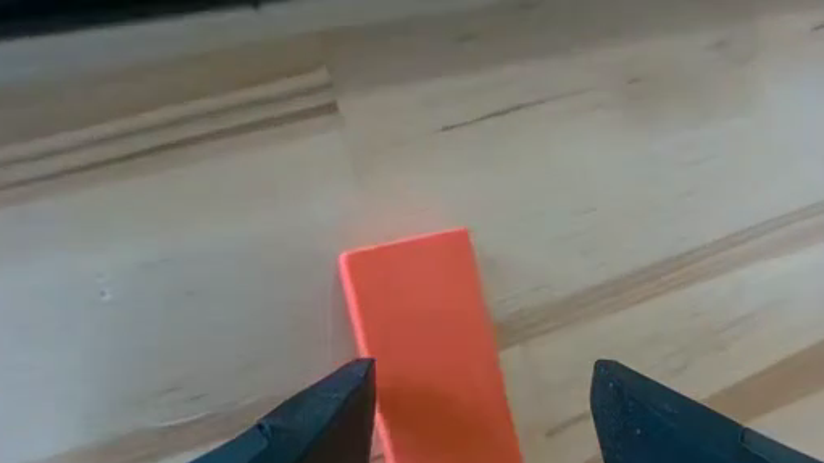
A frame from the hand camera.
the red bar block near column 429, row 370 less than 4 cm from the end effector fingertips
Yes
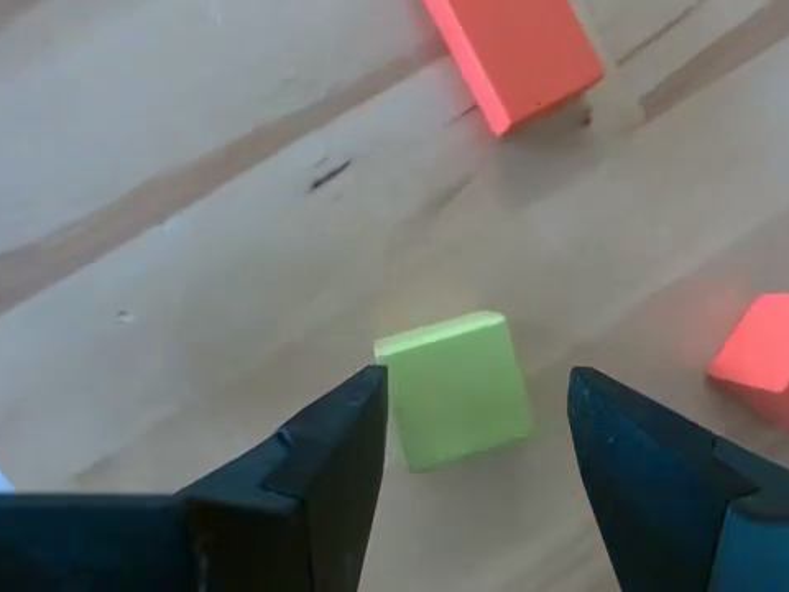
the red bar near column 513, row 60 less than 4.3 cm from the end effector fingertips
No
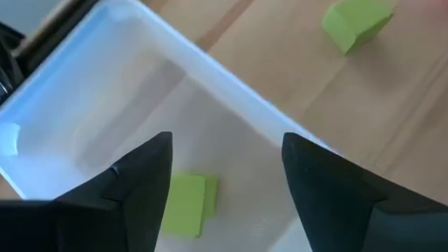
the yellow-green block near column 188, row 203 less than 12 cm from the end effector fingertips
Yes
